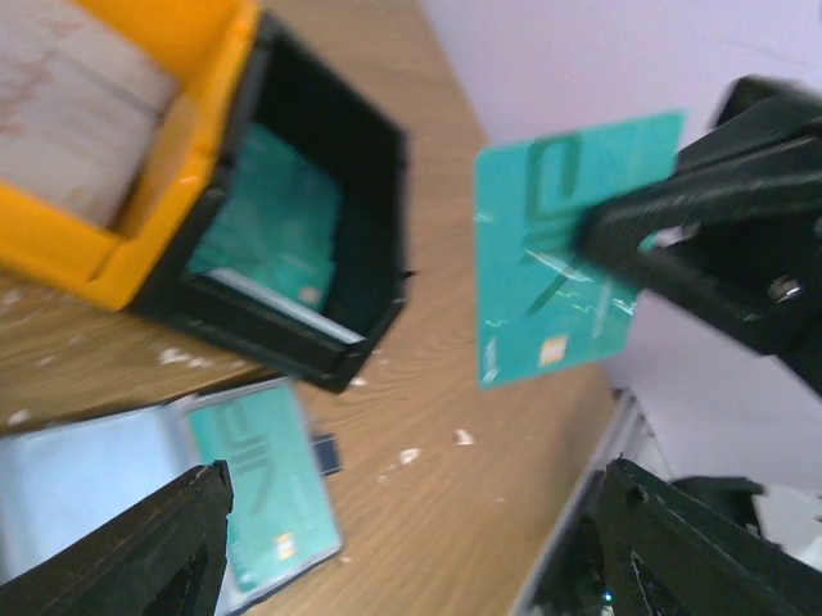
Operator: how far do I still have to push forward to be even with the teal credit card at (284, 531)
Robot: 0.103 m
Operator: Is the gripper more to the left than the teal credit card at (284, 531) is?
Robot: No
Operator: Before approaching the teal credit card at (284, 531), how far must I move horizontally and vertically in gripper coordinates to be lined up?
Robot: Left: 0.061 m, then down: 0.129 m
